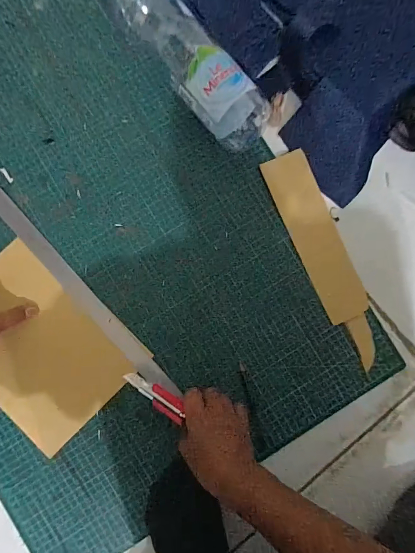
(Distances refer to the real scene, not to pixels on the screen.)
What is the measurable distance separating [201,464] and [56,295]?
31.1 centimetres

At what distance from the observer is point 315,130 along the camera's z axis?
0.539m

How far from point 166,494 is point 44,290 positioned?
0.388 meters

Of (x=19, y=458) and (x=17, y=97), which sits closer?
(x=19, y=458)

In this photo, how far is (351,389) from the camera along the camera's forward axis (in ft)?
1.636

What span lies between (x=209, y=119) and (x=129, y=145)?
132mm

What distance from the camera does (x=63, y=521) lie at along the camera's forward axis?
0.460 meters

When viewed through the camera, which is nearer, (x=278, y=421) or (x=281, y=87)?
(x=278, y=421)

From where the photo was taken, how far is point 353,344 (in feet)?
1.656

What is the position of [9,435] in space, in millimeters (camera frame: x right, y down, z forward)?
(-284, 231, 470)

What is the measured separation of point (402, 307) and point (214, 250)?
12.19 inches

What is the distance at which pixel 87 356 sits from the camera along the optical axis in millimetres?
492

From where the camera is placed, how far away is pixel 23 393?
1.567 ft

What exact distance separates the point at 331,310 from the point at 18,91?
58.7 centimetres

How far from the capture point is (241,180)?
0.531 m

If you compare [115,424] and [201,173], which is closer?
[115,424]

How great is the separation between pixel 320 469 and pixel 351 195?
41.4 cm

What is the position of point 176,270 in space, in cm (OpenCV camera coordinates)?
(-4.8, -0.6, 51.2)

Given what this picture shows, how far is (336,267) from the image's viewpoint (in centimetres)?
51.3

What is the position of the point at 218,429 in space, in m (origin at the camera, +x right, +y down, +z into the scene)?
(0.013, 0.188, 0.406)

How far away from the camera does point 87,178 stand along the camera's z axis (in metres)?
0.523
